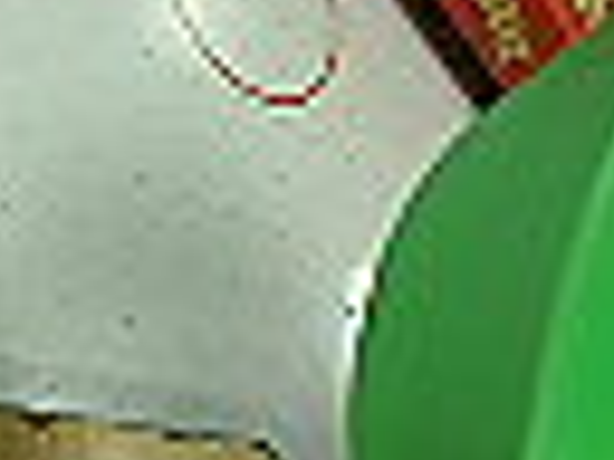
How far is pixel 590,71 to pixel 474,81?
A: 33 in
B: 115 in
C: 61 in
D: 17 in

D

Quick one: depth of pixel 494,52?
A: 40 in
B: 19 in

B

How far off is pixel 167,196 from pixel 522,52?
A: 10 in
B: 28 in
C: 17 in
D: 6 in

A

What depth does the camera see pixel 81,273 at?
A: 22 in
B: 11 in

B

distance from camera to pixel 14,263?
A: 39 in
B: 10 in
C: 20 in

B

How far is pixel 522,52 from where the picture was taken?
A: 19 in
B: 42 in
C: 28 in
D: 61 in

A

